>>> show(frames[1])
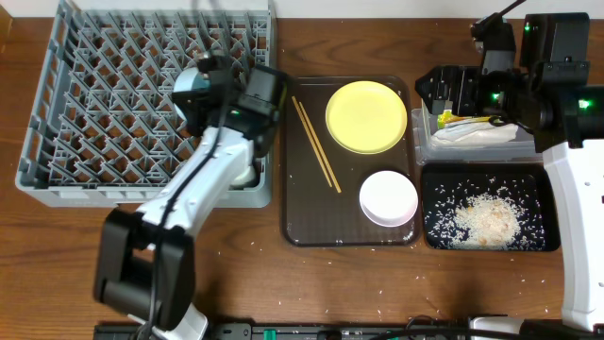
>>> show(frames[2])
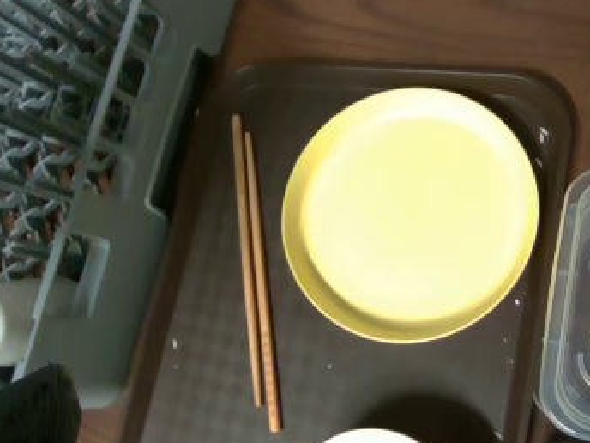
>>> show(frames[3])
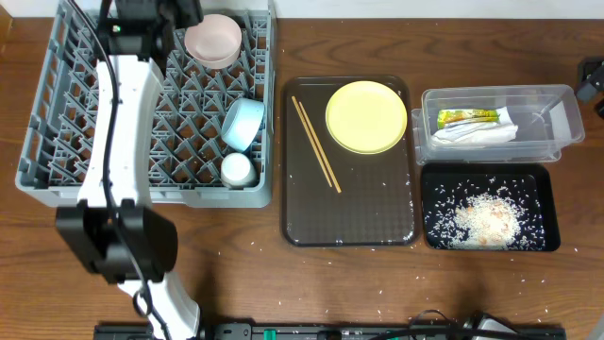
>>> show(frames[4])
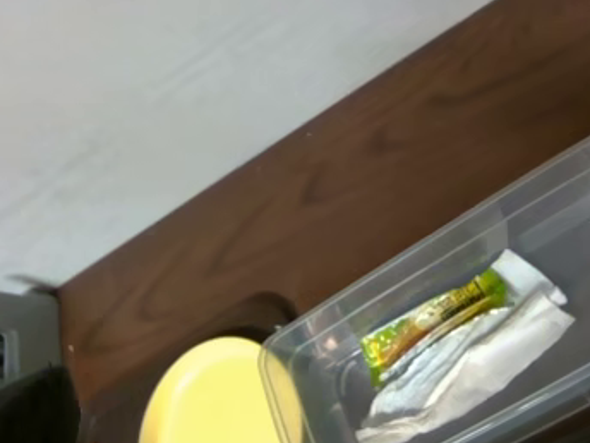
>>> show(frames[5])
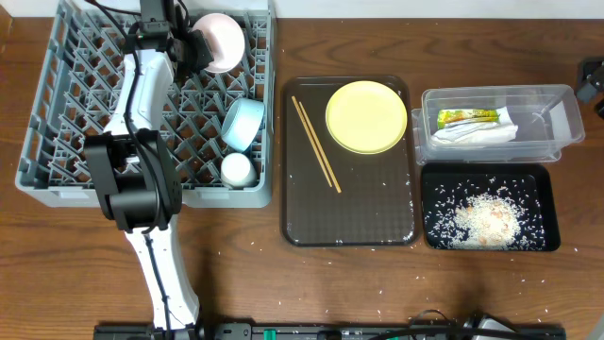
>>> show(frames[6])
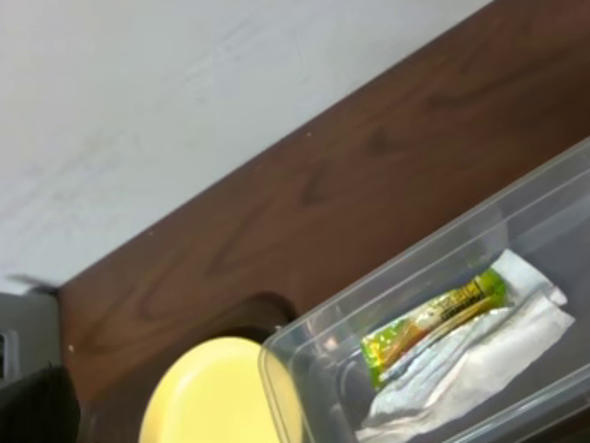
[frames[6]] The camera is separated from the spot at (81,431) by 642 mm.
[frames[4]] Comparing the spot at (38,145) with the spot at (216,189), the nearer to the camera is the spot at (38,145).
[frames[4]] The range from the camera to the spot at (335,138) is 616 mm.
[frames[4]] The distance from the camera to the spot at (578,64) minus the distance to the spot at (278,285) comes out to -85 mm.
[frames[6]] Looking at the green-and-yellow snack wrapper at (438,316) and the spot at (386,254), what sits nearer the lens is the green-and-yellow snack wrapper at (438,316).
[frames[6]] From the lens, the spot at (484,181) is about 499 mm away.
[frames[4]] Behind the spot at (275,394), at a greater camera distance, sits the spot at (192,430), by 121 mm.
